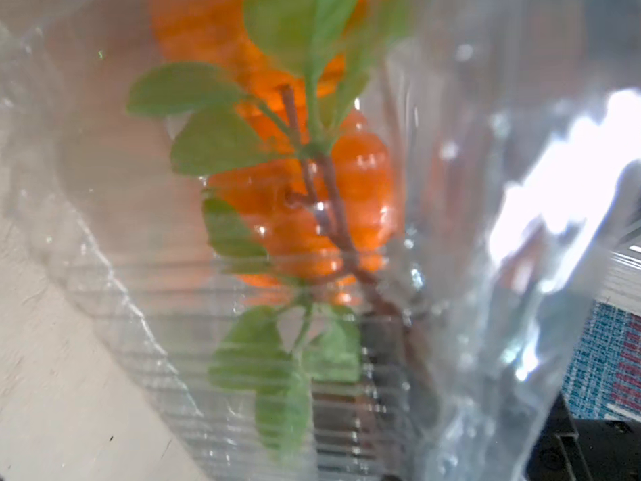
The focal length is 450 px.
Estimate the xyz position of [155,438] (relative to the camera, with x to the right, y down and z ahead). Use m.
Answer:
(-0.110, 0.124, 0.286)

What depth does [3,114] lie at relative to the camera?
9.1 cm

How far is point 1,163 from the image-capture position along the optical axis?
0.310 feet

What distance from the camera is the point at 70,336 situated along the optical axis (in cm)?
15.0

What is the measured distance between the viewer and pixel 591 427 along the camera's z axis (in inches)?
11.00

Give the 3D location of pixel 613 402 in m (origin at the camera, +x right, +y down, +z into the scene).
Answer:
(0.385, 0.210, 0.767)

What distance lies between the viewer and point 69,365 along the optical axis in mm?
156

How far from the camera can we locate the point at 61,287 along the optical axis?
0.14m

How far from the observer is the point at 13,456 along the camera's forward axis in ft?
0.46

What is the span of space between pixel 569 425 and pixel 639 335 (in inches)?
24.28

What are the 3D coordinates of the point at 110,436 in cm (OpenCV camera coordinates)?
(-10.8, 9.5, 21.6)

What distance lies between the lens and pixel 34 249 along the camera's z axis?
0.12m

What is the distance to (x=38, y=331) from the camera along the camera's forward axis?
0.13 m
